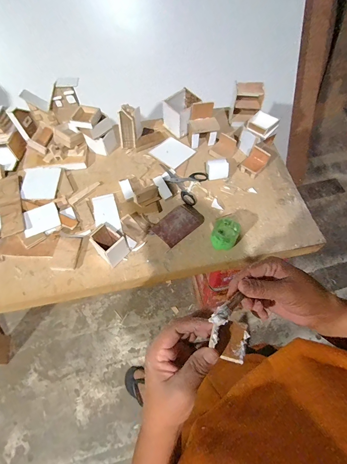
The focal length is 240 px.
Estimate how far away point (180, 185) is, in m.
0.658
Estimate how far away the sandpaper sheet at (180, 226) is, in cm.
58.3
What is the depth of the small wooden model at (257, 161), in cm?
66.7
